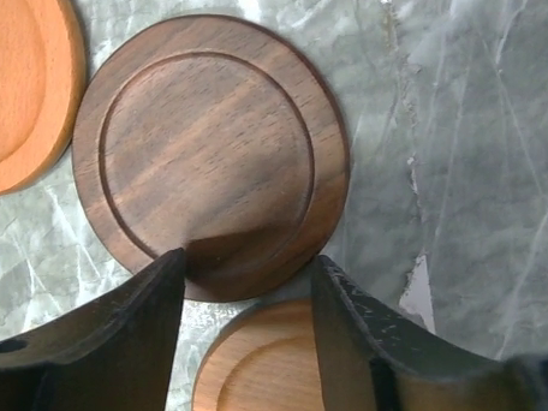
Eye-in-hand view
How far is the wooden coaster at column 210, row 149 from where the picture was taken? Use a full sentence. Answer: The z-distance from the camera to the wooden coaster at column 210, row 149 is 5.7 inches.
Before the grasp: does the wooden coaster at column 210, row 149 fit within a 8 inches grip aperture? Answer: yes
